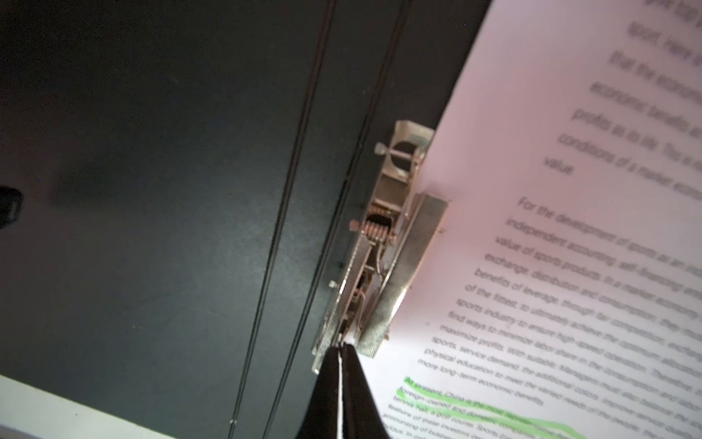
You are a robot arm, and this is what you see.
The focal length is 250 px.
- How far away does the silver metal spine clip at column 383, row 251 sit from the point where this was shot in centimetres? Round it.
- 9 cm.
- How far does the camera sit from the spot at column 288, row 117 in centimetres? Round it.
- Maybe 8 cm.
- What's the range from the camera to the spot at column 244, row 106 in centimetres? Round it.
- Maybe 8 cm.
- Need to know the nearer one: the spot at column 156, row 315 or the spot at column 204, row 405.
- The spot at column 156, row 315, it seems.
